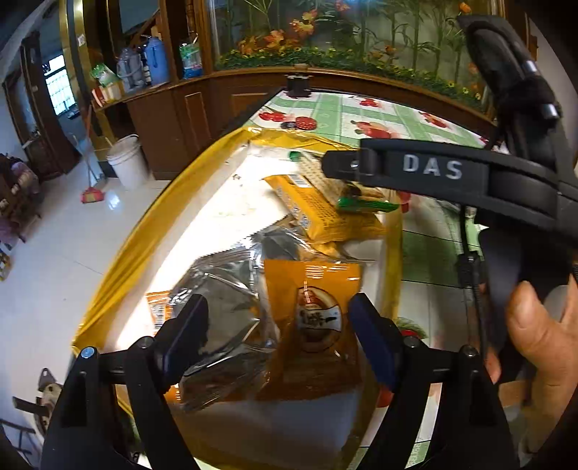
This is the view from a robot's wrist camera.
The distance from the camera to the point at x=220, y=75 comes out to 40.0 inches.
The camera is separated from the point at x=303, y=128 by 13.5 inches.
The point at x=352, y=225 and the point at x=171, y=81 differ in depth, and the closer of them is the point at x=352, y=225.
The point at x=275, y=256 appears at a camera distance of 6.3 inches.
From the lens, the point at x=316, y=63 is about 36.9 inches away.
